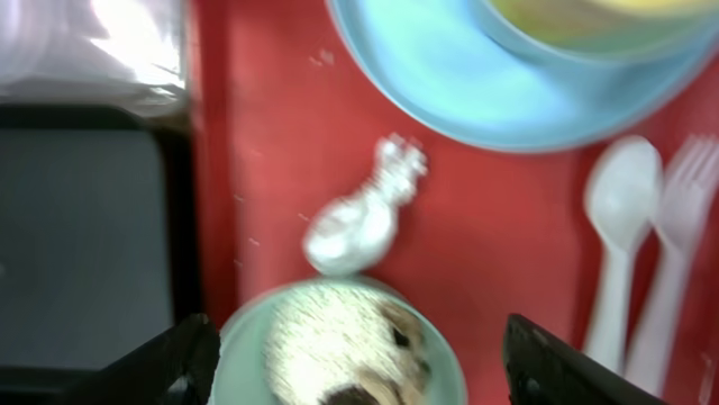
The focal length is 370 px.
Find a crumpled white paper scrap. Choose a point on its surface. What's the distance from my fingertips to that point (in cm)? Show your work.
Where the fingertips would meet: pixel (357, 332), depth: about 9.5 cm
Crumpled white paper scrap: pixel (360, 214), depth: about 18.0 cm
Ahead = object depth - fingertip depth = 18.0 - 9.5 = 8.5 cm
Right of the fingertips: about 0.1 cm
Down from the fingertips: about -2.8 cm
Straight-line distance = sqrt(ahead^2 + right^2 + down^2) = sqrt(8.5^2 + 0.1^2 + (-2.8)^2) = 8.9 cm
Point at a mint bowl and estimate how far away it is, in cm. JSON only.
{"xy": [342, 351], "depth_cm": 20.2}
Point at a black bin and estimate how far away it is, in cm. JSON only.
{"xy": [91, 248], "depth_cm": 21.4}
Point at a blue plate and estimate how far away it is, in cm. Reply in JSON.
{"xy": [507, 78], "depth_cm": 18.1}
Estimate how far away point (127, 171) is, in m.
0.205
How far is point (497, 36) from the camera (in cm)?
17.3
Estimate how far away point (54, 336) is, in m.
0.225
